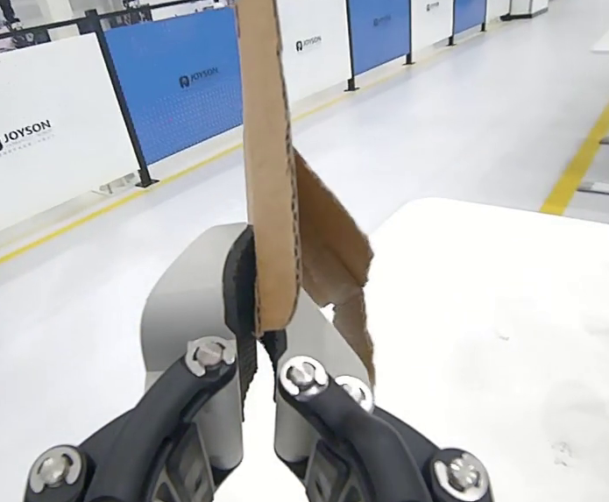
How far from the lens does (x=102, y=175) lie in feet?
8.371

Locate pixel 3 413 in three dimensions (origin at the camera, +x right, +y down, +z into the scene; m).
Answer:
(-0.991, 0.538, 1.239)

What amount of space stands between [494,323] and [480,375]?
0.267 feet

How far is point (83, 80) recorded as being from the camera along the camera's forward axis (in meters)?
2.351

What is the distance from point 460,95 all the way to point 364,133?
116.4 centimetres

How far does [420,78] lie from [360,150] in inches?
84.61

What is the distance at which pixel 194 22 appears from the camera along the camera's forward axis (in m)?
2.934

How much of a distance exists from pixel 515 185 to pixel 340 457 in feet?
8.358

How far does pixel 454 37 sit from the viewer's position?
5625mm

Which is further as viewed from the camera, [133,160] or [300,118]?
[300,118]

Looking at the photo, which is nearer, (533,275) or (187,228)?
(533,275)

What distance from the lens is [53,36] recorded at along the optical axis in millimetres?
2242

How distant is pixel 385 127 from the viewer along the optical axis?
11.155ft

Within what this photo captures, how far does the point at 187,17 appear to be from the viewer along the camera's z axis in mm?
2882

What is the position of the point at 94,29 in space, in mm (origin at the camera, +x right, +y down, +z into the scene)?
(-1262, -1344, 2402)

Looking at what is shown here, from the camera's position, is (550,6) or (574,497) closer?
(574,497)

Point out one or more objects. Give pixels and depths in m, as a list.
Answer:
- carton (272, 202): 0.113 m

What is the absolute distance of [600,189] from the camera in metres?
2.198
